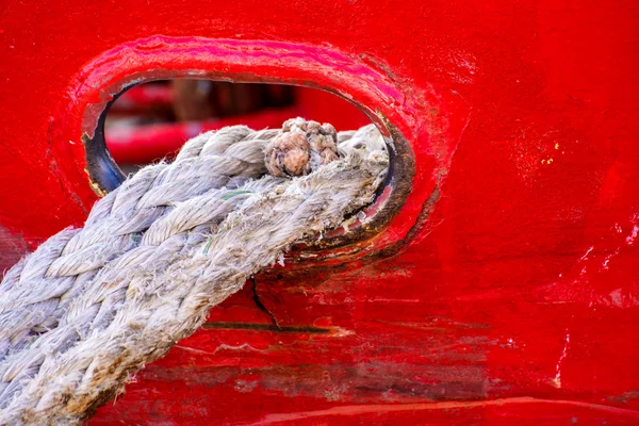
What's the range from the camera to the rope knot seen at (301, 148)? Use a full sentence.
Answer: Seen from the camera, the rope knot seen at (301, 148) lies at a depth of 47.5 in.
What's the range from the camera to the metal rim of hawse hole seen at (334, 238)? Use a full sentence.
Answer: Seen from the camera, the metal rim of hawse hole seen at (334, 238) lies at a depth of 47.9 in.
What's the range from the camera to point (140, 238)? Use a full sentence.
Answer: Seen from the camera, point (140, 238) lies at a depth of 45.7 in.
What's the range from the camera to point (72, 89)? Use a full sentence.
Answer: Seen from the camera, point (72, 89) lies at a depth of 48.1 in.
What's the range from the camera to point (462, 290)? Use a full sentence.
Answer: Seen from the camera, point (462, 290) lies at a depth of 50.2 in.
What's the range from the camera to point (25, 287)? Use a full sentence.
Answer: Seen from the camera, point (25, 287) lies at a depth of 45.5 in.
